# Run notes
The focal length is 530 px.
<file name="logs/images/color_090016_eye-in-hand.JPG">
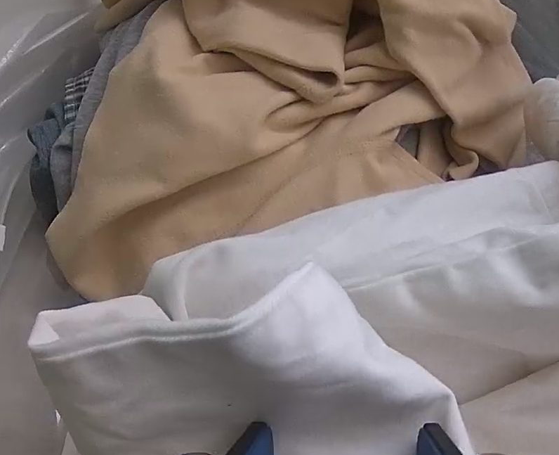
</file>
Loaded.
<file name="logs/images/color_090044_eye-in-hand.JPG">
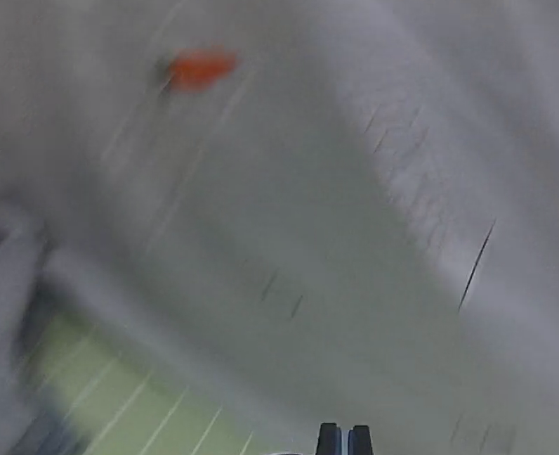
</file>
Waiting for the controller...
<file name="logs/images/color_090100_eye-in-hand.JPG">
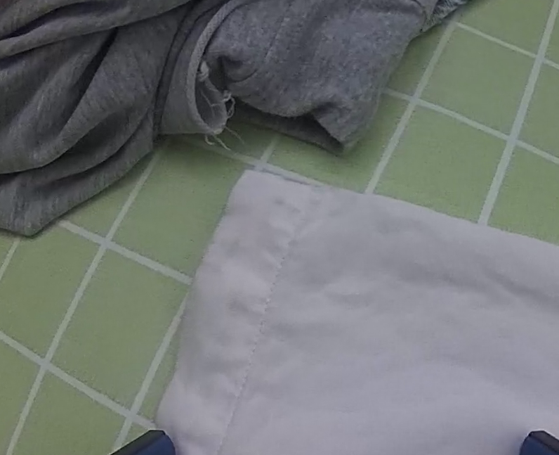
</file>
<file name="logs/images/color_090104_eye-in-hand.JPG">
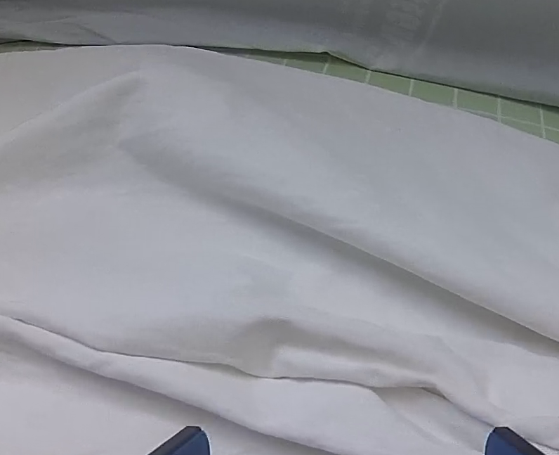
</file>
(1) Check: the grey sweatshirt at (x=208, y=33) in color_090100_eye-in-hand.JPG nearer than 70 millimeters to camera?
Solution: No.
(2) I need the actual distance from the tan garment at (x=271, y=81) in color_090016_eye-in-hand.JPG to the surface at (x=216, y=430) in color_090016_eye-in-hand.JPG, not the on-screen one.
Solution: 192 millimeters.
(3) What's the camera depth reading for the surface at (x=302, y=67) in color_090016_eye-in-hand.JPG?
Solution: 260 millimeters.
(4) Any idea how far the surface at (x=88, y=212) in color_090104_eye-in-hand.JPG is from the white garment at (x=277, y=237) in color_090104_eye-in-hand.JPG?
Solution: 156 millimeters.
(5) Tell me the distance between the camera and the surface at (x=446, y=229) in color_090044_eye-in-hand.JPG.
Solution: 326 millimeters.
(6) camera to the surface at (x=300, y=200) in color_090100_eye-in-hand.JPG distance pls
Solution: 166 millimeters.
